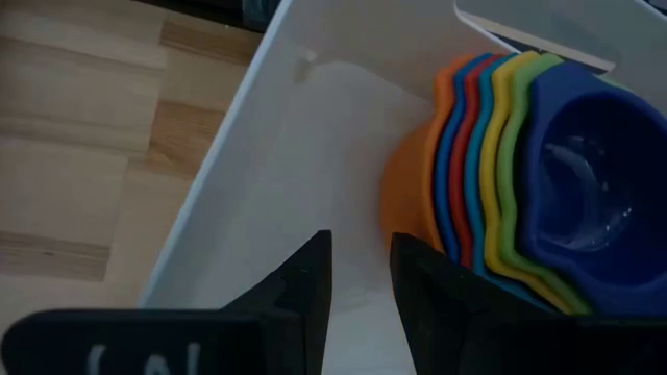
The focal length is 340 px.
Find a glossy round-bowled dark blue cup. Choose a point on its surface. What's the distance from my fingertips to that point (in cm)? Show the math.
Where the fingertips would meet: pixel (366, 249), depth ~ 11.0 cm
Glossy round-bowled dark blue cup: pixel (591, 152), depth ~ 10.9 cm
Forward = object depth - fingertip depth = 10.9 - 11.0 = -0.1 cm
Right of the fingertips ~ 7.3 cm
Down from the fingertips ~ -3.1 cm
Straight-line distance = sqrt(forward**2 + right**2 + down**2) = sqrt((-0.1)**2 + 7.3**2 + (-3.1)**2) = 7.9 cm
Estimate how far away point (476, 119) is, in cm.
10.2
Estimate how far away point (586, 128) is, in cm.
10.6
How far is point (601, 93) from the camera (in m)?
0.10
